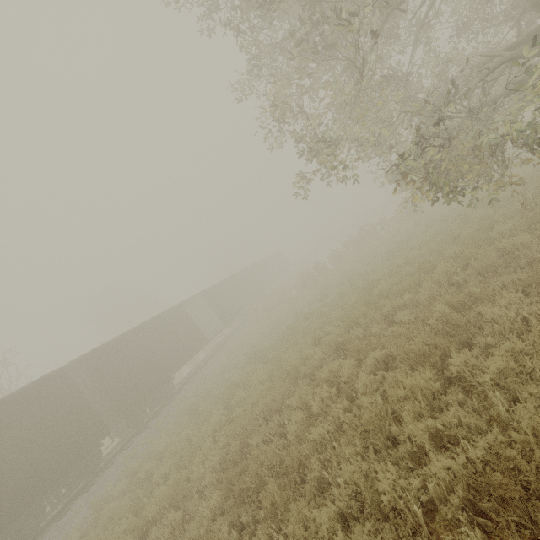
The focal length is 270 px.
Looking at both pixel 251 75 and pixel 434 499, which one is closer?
pixel 434 499

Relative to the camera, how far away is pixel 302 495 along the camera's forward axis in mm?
4293

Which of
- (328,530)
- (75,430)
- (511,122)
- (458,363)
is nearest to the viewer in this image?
(328,530)

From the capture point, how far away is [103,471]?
11.8m

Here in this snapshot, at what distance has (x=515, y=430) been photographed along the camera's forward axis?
3.19 meters

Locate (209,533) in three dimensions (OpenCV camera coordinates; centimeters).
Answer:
(-102, 448, 459)

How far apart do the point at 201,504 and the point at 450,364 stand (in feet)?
19.0

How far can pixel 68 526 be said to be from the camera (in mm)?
9164

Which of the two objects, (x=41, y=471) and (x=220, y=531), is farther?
(x=41, y=471)

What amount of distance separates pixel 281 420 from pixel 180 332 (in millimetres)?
13578

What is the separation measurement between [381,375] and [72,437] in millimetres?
12476

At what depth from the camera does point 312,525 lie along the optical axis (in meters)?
3.56

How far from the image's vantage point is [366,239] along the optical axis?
22000 millimetres

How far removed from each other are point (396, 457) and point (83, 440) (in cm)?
1283

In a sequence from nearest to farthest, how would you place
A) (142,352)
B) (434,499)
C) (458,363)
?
(434,499), (458,363), (142,352)

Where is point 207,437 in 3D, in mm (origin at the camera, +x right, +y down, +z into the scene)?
(-1975, 5263, 8484)

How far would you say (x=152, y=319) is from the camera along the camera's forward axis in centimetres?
1739

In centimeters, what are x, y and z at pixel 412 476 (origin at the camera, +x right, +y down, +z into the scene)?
(187, 271, 355)

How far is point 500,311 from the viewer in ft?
15.4

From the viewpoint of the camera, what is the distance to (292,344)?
11359mm

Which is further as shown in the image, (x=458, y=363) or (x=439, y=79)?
(x=439, y=79)

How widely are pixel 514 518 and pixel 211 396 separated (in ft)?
38.6
